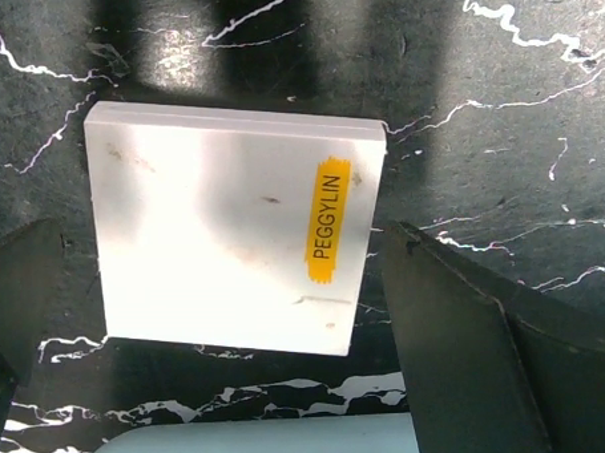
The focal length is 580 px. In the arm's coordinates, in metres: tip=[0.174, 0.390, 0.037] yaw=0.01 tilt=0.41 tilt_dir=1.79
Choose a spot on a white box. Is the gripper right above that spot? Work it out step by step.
White box: pixel (236, 191)
Going straight down, the gripper lands at: (220, 218)
Gap right in the image ≈ 0.005 m
Gap up in the image ≈ 0.009 m
Image right, in the arm's axes = (cos(yaw), sin(yaw)) = (cos(0.01), sin(0.01)) = (1.000, 0.010)
Image up, in the arm's axes = (-sin(yaw), cos(yaw)) = (-0.010, 1.000)
Move = gap right * image right + gap up * image up = 0.005 * (1.000, 0.010) + 0.009 * (-0.010, 1.000) = (0.005, 0.009) m
Target = tip + move = (0.174, 0.390) + (0.005, 0.009) = (0.179, 0.399) m
Distance to move = sqrt(0.005^2 + 0.009^2) = 0.010 m
Lined up (within 0.02 m)? 0.010 < 0.02, so yes
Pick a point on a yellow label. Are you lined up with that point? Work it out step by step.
Yellow label: pixel (334, 172)
Going straight down, the gripper lands at: (220, 218)
Gap right in the image ≈ 0.030 m
Gap up in the image ≈ 0.016 m
Image right, in the arm's axes = (cos(yaw), sin(yaw)) = (cos(0.01), sin(0.01)) = (1.000, 0.010)
Image up, in the arm's axes = (-sin(yaw), cos(yaw)) = (-0.010, 1.000)
Move = gap right * image right + gap up * image up = 0.030 * (1.000, 0.010) + 0.016 * (-0.010, 1.000) = (0.030, 0.016) m
Target = tip + move = (0.174, 0.390) + (0.030, 0.016) = (0.204, 0.406) m
Distance to move = sqrt(0.030^2 + 0.016^2) = 0.034 m
Lined up (within 0.02 m)? 0.034 >= 0.02, so no
